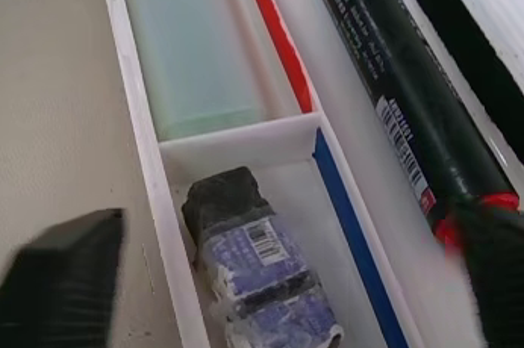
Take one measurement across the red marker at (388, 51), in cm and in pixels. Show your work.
Actual size ~ 1.7 cm
Opposite edges: (356, 68), (422, 35)
Apparent size = sqrt((422 - 356)**2 + (68 - 35)**2) = 74 px
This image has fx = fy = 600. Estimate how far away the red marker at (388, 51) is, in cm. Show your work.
Distance = focal length * actual size / apparent size = 600 * 1.7 / 74 = 13.8 cm
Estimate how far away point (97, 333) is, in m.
0.093
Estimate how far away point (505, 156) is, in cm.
13.8
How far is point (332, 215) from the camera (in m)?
0.136
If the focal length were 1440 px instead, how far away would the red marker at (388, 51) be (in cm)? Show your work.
Distance = focal length * actual size / apparent size = 1440 * 1.7 / 74 = 33.1 cm
